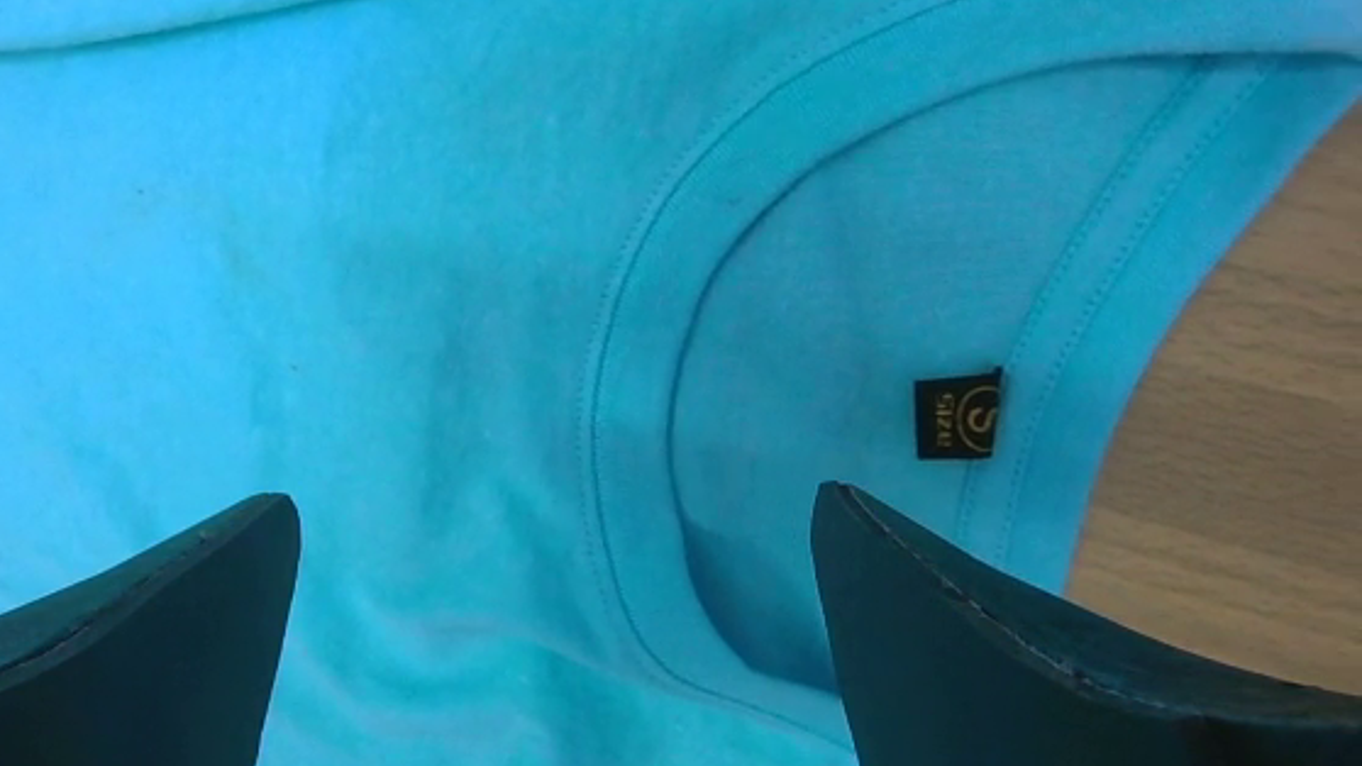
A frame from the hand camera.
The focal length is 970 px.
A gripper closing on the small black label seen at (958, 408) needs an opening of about 1.5 centimeters.
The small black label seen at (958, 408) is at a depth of 19.0 centimeters.
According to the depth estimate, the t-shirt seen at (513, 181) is 20.3 centimeters from the camera.
